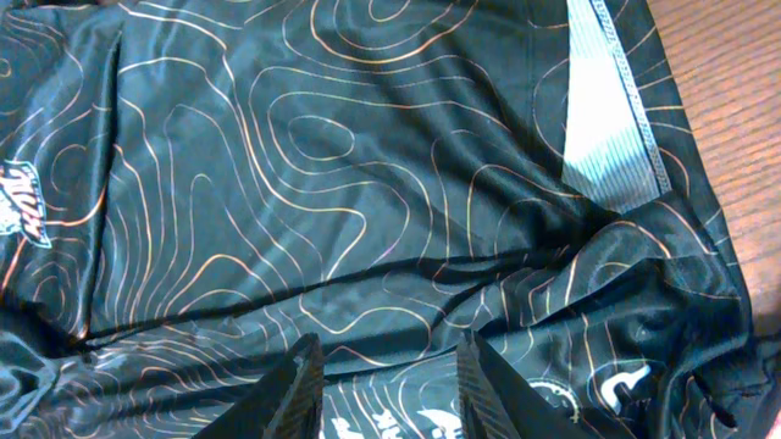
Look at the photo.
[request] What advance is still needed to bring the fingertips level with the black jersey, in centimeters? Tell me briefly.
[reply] 14.4 centimetres forward.
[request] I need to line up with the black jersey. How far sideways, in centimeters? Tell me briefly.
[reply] 0.3 centimetres left or so.
